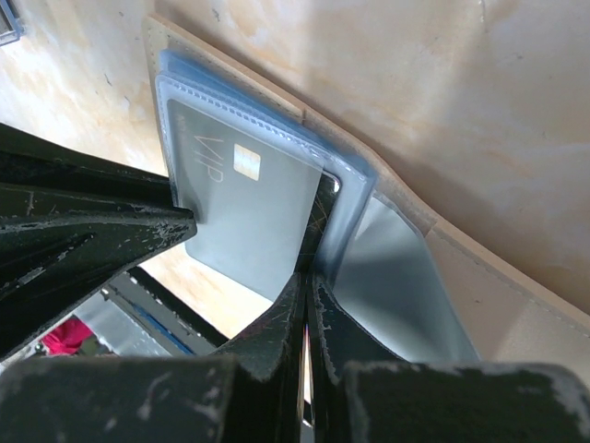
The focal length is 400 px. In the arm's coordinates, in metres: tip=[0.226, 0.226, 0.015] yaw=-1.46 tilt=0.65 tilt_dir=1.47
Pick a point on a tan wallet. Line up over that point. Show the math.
Tan wallet: at (525, 327)
Spot straight below the gripper: (314, 272)
Offset right in the image ≈ 0.069 m
Offset up in the image ≈ 0.032 m, after correcting for the viewing angle (in raw pixels, the point is below the landing spot)
Image right, in the arm's axes = (cos(yaw), sin(yaw)) = (cos(-1.46), sin(-1.46)) = (0.111, -0.994)
Image up, in the arm's axes = (-sin(yaw), cos(yaw)) = (0.994, 0.111)
Move = offset right × image right + offset up × image up = 0.069 × (0.111, -0.994) + 0.032 × (0.994, 0.111) = (0.039, -0.065) m
New position = tip + move = (0.226, 0.226) + (0.039, -0.065) = (0.265, 0.161) m
Distance to move = √(0.039² + (-0.065)²) = 0.076 m
Already lined up (within 0.02 m)? 0.076 ≥ 0.02, so no
